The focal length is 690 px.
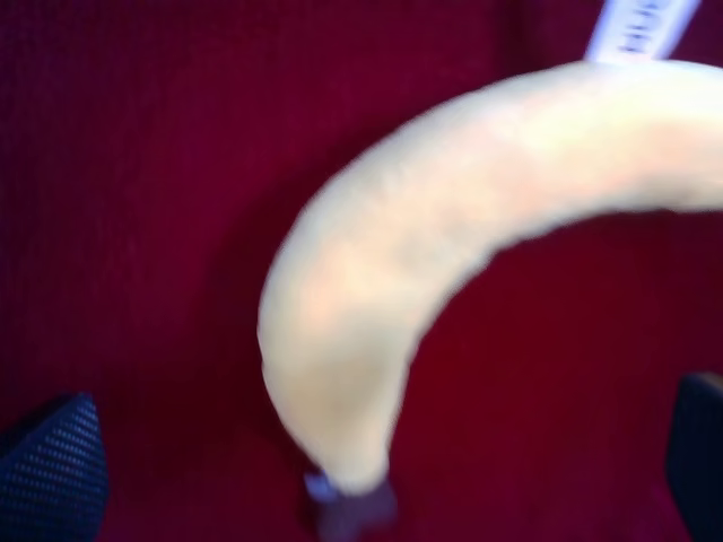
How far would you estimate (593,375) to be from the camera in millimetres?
224

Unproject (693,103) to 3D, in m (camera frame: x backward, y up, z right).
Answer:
(-0.184, 0.045, 0.087)

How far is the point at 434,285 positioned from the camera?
0.637ft

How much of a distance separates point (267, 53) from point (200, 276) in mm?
73

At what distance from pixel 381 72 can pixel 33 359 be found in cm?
14.2

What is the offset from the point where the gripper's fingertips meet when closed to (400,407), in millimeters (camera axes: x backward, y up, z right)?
(-104, -16, 8)

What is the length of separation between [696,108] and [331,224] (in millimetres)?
101

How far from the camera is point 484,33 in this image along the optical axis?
215 millimetres

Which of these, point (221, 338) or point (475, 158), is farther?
point (221, 338)

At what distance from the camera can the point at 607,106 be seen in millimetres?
184

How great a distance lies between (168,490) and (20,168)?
11.2 centimetres

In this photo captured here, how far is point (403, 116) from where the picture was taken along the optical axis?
217 millimetres

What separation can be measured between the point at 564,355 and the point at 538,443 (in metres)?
0.03

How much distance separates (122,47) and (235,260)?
7.4 centimetres

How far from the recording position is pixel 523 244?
0.22 meters

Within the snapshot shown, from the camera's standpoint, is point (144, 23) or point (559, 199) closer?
point (559, 199)

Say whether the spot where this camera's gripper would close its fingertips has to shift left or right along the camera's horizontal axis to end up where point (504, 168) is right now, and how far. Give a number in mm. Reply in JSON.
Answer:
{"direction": "right", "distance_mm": 34}

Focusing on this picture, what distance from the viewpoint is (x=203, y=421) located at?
22.2 cm

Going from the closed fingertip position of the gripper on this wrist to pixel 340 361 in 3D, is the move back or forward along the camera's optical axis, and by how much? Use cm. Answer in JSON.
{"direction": "forward", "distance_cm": 7.1}

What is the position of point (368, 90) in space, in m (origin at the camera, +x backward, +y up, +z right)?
(-0.216, 0.057, 0.001)

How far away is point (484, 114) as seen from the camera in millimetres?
188

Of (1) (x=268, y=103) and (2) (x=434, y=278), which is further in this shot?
(1) (x=268, y=103)

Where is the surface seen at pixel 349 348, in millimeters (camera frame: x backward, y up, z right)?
(-191, -21, -4)

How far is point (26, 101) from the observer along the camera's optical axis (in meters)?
0.21

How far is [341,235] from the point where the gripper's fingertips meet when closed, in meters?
0.08
